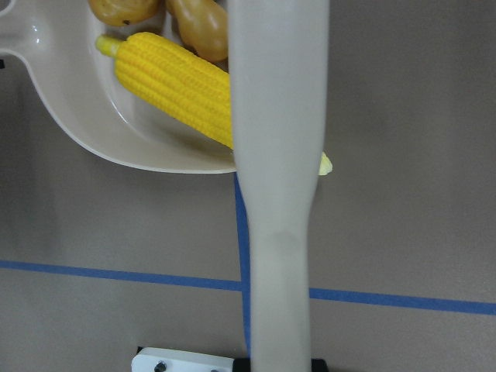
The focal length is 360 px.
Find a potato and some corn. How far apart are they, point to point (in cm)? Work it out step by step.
Potato: pixel (112, 12), depth ~ 26.9 cm
Corn: pixel (156, 69), depth ~ 26.5 cm
Gap across the image ~ 5.6 cm
Depth gap = 26.9 - 26.5 = 0.4 cm
Distance = sqrt(gap across the image**2 + depth gap**2) = sqrt(5.6**2 + 0.4**2) = 5.6 cm
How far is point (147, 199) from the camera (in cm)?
35.0
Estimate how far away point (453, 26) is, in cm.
24.1
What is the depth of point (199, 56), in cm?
27.2
